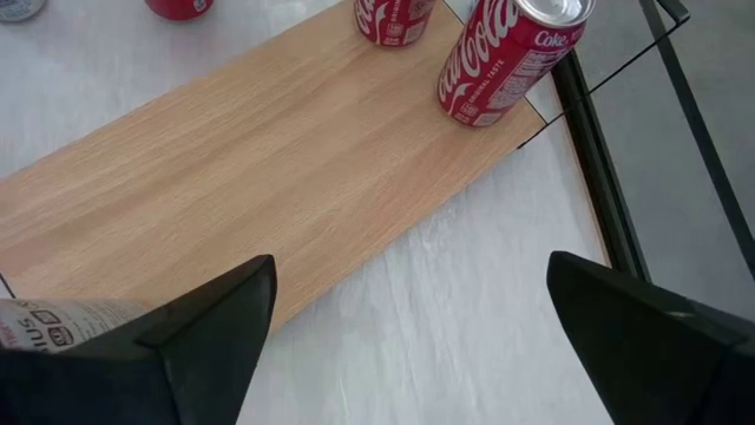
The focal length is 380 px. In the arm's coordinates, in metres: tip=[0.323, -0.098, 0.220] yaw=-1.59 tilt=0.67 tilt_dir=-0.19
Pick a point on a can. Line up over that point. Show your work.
Can: pixel (392, 19)
Going straight down, the gripper lands at: (351, 313)
Gap right in the image ≈ 0.021 m
Gap up in the image ≈ 0.219 m
Image right, in the arm's axes = (cos(yaw), sin(yaw)) = (cos(-1.59), sin(-1.59)) = (-0.019, -1.000)
Image up, in the arm's axes = (-sin(yaw), cos(yaw)) = (1.000, -0.019)
Move = gap right × image right + gap up × image up = 0.021 × (-0.019, -1.000) + 0.219 × (1.000, -0.019) = (0.219, -0.025) m
Goal = tip + move = (0.323, -0.098) + (0.219, -0.025) = (0.542, -0.123) m
Distance to move = √(0.219² + (-0.025)²) = 0.220 m
Lined up to begin with (within 0.02 m)? 0.220 ≥ 0.02, so no
